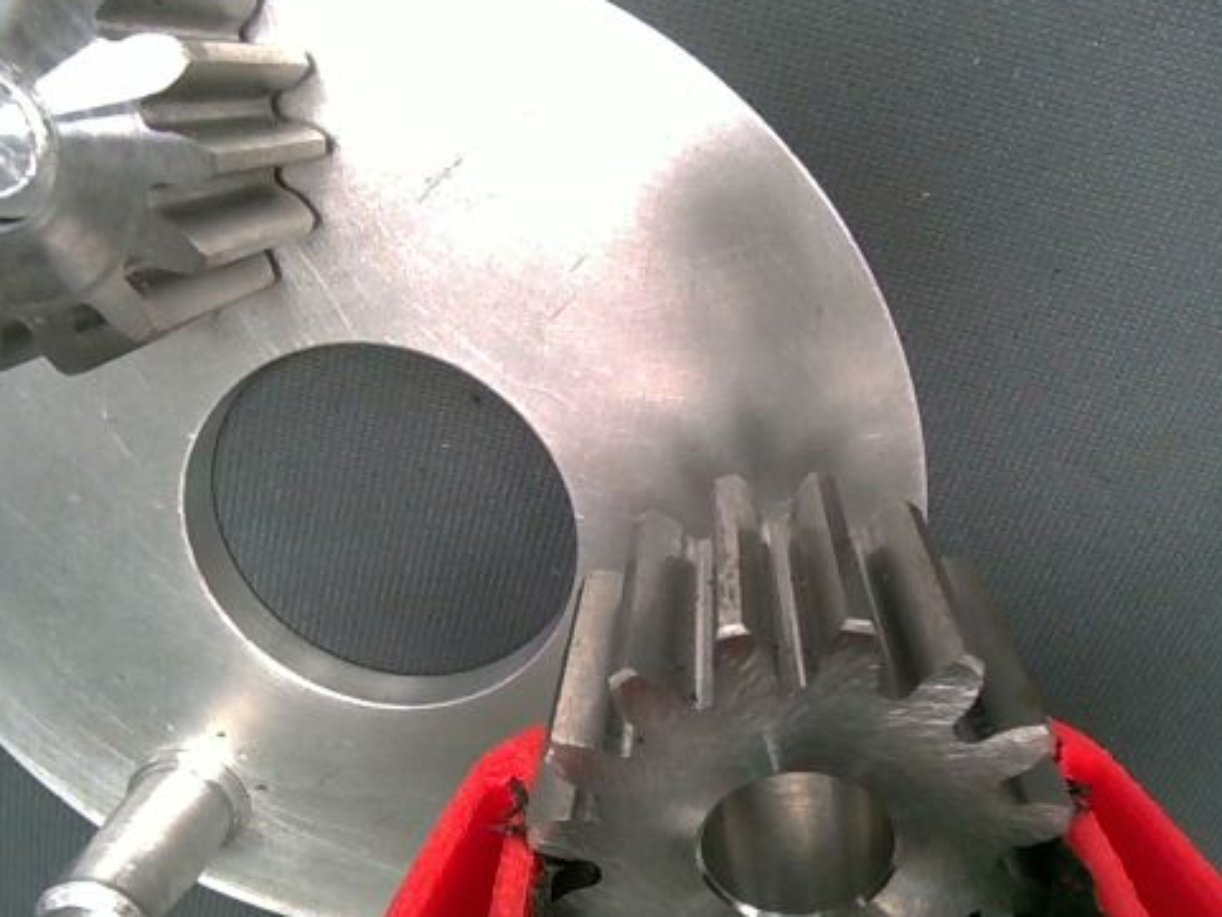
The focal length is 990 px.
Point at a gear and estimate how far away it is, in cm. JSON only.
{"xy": [801, 803], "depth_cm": 8.3}
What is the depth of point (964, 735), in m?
0.073
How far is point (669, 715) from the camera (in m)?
0.072
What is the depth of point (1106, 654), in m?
0.135
